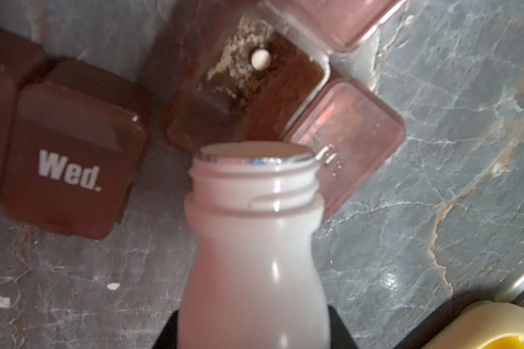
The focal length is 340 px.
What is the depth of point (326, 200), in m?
0.100
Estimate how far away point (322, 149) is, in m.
0.091
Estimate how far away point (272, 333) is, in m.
0.064
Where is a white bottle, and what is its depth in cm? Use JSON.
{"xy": [254, 321], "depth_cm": 6.4}
